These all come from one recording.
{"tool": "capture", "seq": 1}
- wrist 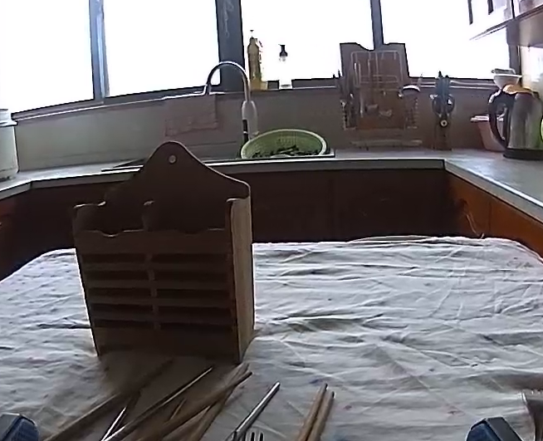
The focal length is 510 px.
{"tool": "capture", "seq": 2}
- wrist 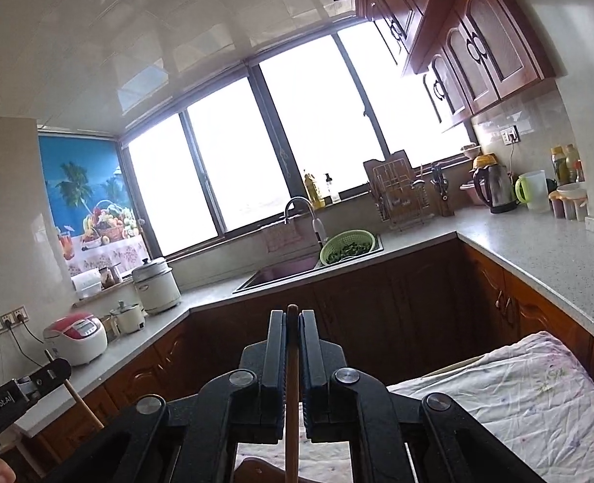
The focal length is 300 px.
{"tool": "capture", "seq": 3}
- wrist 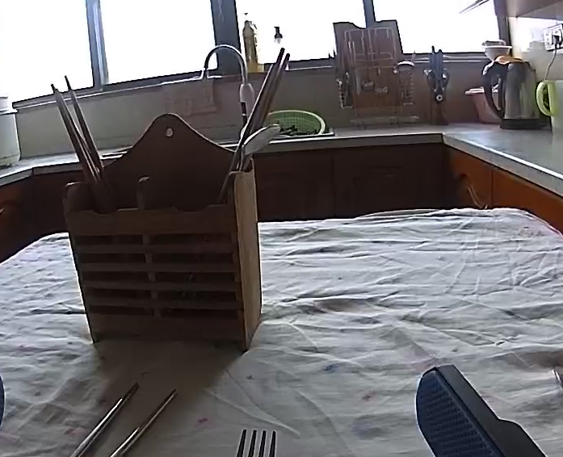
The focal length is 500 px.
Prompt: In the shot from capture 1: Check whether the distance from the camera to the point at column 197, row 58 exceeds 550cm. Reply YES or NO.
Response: NO

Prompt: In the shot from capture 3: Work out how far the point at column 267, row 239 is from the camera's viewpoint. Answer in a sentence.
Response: Looking through the camera, the point at column 267, row 239 is about 67.2cm away.

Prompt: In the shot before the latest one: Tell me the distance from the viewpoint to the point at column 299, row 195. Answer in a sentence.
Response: The camera depth at the point at column 299, row 195 is 207.9cm.

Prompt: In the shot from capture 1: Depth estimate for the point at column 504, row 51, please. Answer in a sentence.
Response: The point at column 504, row 51 is at a depth of 211.3cm.

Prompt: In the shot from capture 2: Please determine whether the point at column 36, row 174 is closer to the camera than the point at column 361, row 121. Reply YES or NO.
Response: YES

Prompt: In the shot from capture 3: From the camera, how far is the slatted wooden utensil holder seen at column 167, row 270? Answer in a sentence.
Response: The slatted wooden utensil holder seen at column 167, row 270 sits 37.9cm from the camera.

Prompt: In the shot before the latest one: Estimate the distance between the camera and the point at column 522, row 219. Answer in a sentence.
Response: From where the picture was taken, the point at column 522, row 219 is about 95.2cm away.

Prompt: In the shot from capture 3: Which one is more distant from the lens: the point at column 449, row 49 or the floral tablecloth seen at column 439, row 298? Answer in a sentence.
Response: Comparing the floral tablecloth seen at column 439, row 298 and the point at column 449, row 49, the more distant object is the point at column 449, row 49.

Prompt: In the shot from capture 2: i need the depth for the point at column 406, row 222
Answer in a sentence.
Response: From the look of it, the point at column 406, row 222 is 161.0cm from the camera.

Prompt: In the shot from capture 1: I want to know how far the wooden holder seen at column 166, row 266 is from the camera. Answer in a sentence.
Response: The wooden holder seen at column 166, row 266 is at a depth of 42.0cm.

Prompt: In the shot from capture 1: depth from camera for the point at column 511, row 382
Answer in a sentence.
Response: The point at column 511, row 382 sits 35.7cm from the camera.

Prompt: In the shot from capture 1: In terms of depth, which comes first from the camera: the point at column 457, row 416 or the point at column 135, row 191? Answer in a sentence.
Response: Of the point at column 457, row 416 and the point at column 135, row 191, the camera is closer to the point at column 457, row 416.

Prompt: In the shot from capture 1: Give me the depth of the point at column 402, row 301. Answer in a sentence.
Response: Looking through the camera, the point at column 402, row 301 is about 54.3cm away.

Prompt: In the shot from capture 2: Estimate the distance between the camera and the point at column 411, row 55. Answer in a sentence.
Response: The distance from the camera to the point at column 411, row 55 is 129.0cm.

